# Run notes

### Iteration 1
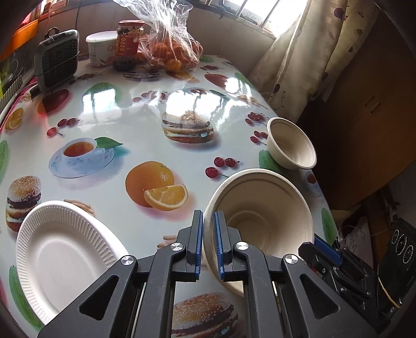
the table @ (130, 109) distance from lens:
24cm
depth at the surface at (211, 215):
13cm

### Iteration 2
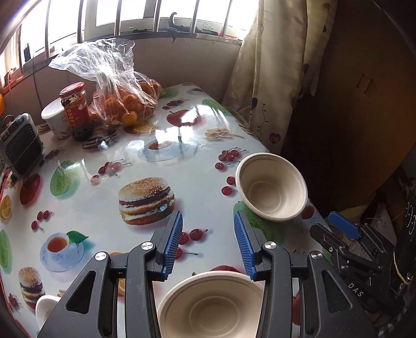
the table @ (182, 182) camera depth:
28cm
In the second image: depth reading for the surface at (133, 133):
34cm
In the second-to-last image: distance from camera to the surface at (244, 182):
16cm
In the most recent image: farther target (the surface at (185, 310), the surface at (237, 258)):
the surface at (237, 258)
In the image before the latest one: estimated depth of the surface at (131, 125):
23cm
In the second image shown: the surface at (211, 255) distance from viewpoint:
21cm
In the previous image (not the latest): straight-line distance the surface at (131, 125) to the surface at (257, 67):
70cm
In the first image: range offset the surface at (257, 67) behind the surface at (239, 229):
45cm
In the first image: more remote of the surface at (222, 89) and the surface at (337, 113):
the surface at (337, 113)
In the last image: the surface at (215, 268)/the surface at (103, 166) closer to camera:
the surface at (215, 268)
